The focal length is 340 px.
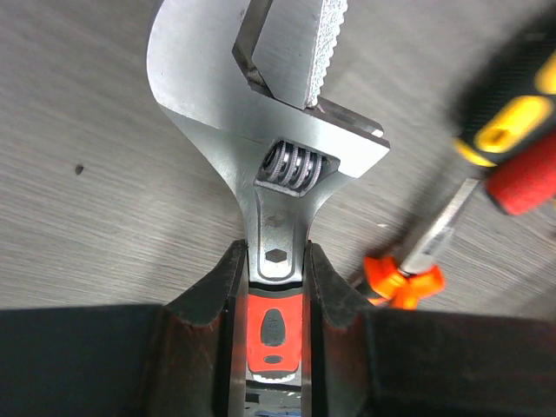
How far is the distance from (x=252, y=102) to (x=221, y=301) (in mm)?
49

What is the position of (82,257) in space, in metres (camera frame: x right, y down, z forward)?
(-0.101, 0.024, 0.173)

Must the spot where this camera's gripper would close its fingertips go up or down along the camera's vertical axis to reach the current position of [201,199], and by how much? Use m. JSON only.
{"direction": "up", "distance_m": 0.022}

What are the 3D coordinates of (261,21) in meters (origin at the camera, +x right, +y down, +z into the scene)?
(-0.004, -0.041, 0.074)

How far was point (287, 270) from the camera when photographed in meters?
0.142

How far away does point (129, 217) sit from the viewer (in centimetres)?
15.8

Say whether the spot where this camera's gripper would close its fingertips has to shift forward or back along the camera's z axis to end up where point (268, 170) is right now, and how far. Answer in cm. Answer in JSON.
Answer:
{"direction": "back", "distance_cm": 4.9}

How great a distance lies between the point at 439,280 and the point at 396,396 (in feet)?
0.577

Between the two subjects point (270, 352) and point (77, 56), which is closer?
point (77, 56)

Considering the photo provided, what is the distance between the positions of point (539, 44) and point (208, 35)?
0.377 feet

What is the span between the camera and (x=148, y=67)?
0.250ft

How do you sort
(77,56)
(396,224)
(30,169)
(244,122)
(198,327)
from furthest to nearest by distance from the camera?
(396,224) > (30,169) > (77,56) > (244,122) > (198,327)

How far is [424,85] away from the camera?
130mm

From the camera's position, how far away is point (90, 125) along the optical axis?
0.124m

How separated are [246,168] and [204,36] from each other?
0.037 meters

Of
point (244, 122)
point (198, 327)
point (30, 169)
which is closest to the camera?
point (198, 327)

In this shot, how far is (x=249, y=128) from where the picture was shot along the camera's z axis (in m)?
0.088

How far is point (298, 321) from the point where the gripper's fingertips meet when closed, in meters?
0.044

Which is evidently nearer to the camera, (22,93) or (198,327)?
(198,327)

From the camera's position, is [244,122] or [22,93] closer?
[244,122]

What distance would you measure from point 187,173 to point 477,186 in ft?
0.422

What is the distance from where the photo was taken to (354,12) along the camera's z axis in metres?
0.108

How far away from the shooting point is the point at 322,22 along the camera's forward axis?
7.5 centimetres

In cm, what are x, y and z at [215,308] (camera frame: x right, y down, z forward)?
(-1.4, 2.2, 7.7)

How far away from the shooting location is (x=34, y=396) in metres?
0.030

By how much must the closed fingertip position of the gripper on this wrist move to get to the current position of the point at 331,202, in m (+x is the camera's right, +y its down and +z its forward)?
(0.028, -0.020, 0.018)
